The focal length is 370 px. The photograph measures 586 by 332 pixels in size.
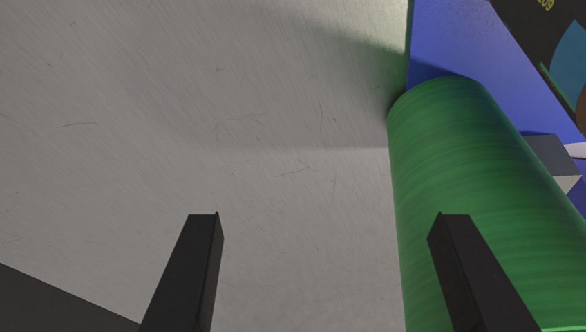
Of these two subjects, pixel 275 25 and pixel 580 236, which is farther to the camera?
pixel 275 25

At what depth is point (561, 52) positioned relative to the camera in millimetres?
88

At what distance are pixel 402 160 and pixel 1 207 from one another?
268 millimetres

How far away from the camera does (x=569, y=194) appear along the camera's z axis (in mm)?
215

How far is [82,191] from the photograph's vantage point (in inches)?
9.49

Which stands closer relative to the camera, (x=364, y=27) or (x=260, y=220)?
(x=364, y=27)

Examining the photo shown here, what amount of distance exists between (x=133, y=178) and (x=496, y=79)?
0.21 meters

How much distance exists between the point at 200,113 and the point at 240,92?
2.6cm

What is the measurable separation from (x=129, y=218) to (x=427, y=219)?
0.22 m

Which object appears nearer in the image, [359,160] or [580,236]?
[580,236]

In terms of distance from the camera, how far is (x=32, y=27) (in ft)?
0.50

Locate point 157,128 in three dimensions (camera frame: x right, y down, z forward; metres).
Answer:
(-0.073, -0.020, 0.198)

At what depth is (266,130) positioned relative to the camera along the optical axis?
19.9 cm

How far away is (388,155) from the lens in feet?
0.71

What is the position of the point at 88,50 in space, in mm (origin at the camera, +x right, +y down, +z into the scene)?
(-89, -50, 161)

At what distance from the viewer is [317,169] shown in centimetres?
22.5

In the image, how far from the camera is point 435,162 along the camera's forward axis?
0.14 meters
